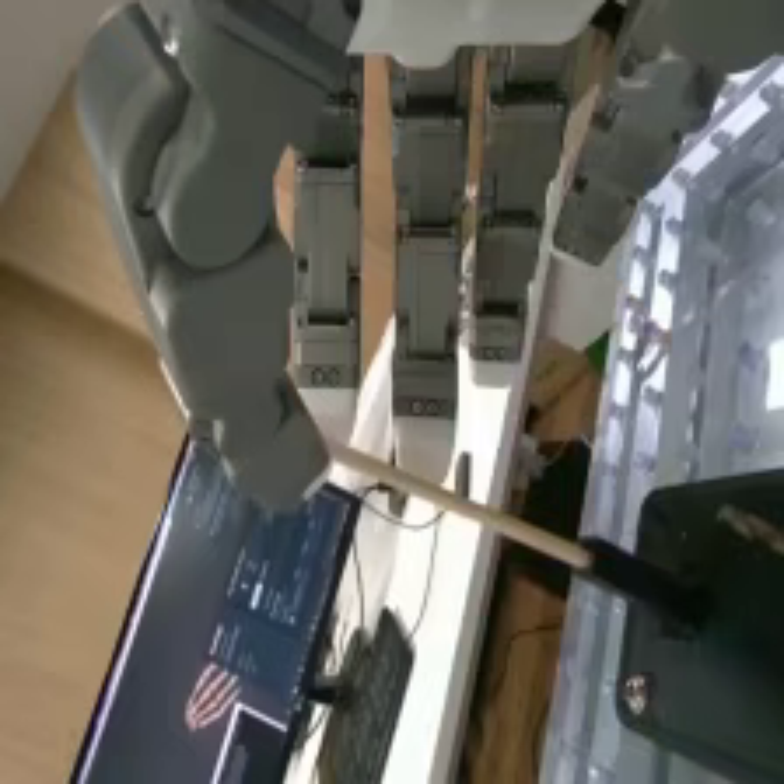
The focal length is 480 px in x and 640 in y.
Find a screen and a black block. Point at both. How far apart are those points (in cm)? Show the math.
Screen: pixel (201, 614), depth ≈ 81.9 cm
Black block: pixel (726, 649), depth ≈ 14.8 cm
Offset in the image plane ≈ 49.5 cm
Depth offset = 81.9 - 14.8 = 67.1 cm
Total distance = √(offset in the image plane² + depth offset²) = √(49.5² + 67.1²) = 83.4 cm
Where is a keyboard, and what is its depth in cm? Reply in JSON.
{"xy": [369, 701], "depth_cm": 69.2}
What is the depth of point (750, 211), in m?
0.211
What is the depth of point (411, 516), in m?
0.834
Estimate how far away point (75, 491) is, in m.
2.408
